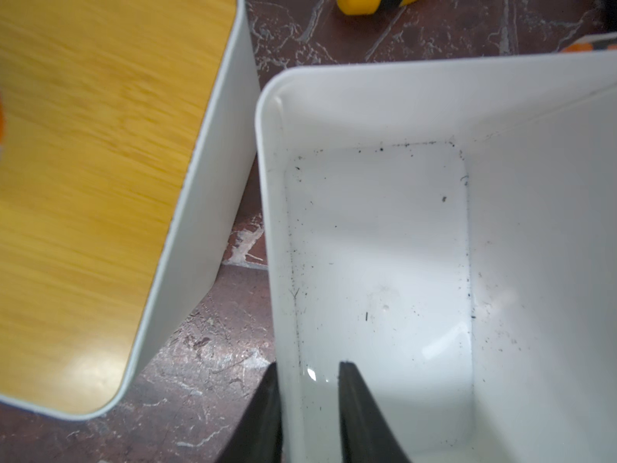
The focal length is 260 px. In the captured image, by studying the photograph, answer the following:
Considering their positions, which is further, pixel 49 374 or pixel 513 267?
pixel 513 267

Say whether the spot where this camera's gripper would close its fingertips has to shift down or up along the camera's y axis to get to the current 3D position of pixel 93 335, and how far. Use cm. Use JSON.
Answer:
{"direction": "up", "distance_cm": 2.1}

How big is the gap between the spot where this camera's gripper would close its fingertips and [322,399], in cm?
10.2

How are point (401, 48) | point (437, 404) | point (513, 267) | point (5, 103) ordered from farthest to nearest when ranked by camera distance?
point (437, 404), point (401, 48), point (513, 267), point (5, 103)

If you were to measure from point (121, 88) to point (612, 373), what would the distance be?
19.0cm

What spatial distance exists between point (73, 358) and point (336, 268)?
0.428 ft

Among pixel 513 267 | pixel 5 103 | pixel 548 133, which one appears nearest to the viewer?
pixel 5 103

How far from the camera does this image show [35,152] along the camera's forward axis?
0.228 ft

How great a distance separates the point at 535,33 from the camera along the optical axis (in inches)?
6.61

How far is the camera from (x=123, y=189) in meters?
0.072

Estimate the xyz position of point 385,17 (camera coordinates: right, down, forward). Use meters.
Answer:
(0.048, -0.126, 0.162)

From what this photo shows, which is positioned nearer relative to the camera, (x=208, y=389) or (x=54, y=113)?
(x=54, y=113)

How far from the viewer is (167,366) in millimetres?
173

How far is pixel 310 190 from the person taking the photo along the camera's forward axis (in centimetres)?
16.8

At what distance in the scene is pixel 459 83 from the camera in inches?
3.32

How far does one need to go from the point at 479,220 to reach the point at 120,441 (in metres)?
0.271

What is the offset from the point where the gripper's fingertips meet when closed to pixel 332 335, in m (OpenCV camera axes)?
(0.015, 0.016, 0.081)

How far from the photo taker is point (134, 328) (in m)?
0.076

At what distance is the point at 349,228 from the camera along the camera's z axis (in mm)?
171

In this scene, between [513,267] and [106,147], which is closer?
[106,147]

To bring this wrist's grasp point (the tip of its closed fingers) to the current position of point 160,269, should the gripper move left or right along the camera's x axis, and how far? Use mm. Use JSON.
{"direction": "left", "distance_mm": 43}

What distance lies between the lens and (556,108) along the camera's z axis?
108mm

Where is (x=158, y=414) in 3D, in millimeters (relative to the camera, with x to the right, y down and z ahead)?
(-100, 113, 175)

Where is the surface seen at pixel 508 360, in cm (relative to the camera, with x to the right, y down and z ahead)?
(11.6, 7.0, 15.1)

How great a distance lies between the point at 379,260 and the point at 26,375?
0.163 m

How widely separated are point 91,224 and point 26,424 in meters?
0.197
